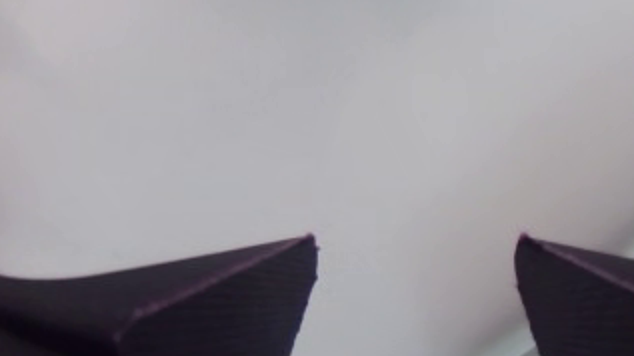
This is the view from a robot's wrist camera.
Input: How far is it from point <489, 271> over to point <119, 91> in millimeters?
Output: About 270 millimeters
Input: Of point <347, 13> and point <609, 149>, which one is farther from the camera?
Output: Point <347, 13>
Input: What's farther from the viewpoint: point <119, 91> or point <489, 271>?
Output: Point <119, 91>
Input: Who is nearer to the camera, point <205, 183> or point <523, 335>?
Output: Point <523, 335>
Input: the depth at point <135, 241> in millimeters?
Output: About 266 millimeters
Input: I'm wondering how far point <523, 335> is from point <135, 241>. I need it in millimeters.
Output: About 223 millimeters
